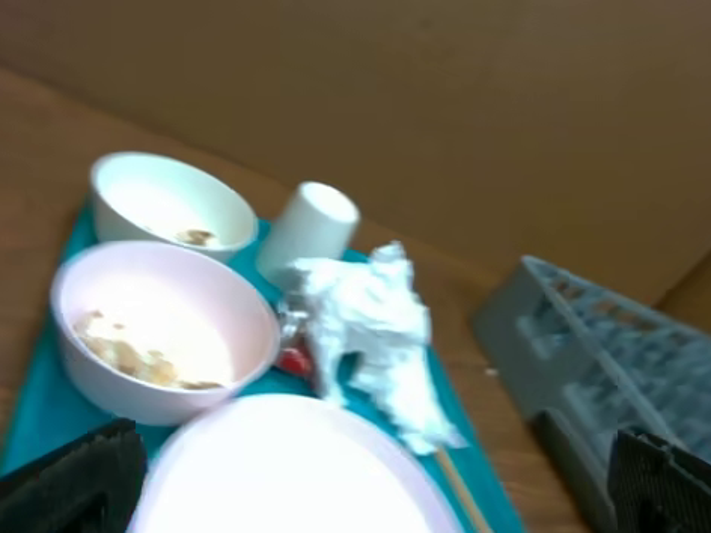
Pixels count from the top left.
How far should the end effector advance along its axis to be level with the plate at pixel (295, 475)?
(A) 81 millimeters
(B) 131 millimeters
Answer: (B) 131 millimeters
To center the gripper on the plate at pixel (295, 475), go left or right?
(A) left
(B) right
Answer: (A) left
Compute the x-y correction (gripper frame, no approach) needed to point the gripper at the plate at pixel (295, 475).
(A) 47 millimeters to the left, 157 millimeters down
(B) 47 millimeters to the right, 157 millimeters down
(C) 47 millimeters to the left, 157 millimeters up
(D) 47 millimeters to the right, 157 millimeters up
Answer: (A) 47 millimeters to the left, 157 millimeters down
